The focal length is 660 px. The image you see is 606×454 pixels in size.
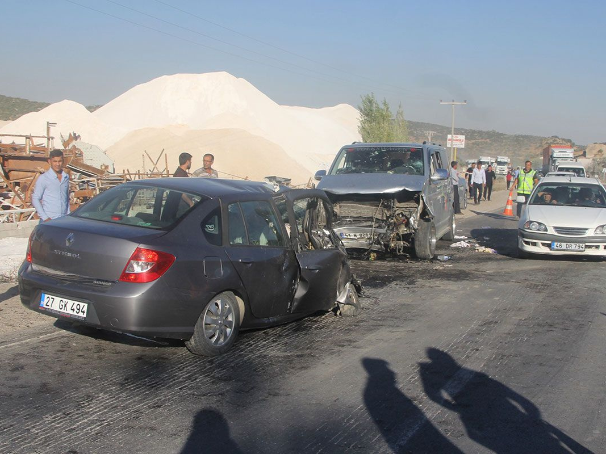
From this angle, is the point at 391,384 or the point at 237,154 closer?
the point at 391,384

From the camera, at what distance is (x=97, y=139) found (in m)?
56.3

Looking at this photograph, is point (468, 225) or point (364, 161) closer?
point (364, 161)

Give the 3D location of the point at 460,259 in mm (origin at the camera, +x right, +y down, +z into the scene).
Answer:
(3072, 626, 13005)

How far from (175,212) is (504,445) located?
129 inches

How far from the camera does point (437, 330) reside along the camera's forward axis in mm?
7197

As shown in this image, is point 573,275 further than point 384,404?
Yes

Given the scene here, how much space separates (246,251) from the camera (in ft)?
20.0

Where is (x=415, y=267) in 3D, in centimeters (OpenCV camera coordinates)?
(198, 70, 1172)

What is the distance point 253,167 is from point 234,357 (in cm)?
3741

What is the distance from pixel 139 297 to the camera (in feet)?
17.0

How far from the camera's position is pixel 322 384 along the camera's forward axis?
5.27 meters

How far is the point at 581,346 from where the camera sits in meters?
6.65

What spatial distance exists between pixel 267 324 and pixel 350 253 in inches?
263

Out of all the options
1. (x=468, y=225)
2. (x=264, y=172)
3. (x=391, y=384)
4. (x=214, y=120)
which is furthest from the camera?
(x=214, y=120)

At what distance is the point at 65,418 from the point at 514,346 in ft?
14.0

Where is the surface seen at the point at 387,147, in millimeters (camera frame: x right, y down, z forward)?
(1674, -1580, 13164)

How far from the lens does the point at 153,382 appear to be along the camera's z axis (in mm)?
5142

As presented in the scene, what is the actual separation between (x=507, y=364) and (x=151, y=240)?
331 cm

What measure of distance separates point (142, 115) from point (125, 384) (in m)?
62.9

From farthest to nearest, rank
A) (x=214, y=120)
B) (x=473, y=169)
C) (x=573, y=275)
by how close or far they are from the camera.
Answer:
(x=214, y=120) → (x=473, y=169) → (x=573, y=275)

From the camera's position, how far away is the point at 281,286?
6.50 m

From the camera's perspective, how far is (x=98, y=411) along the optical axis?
452 centimetres
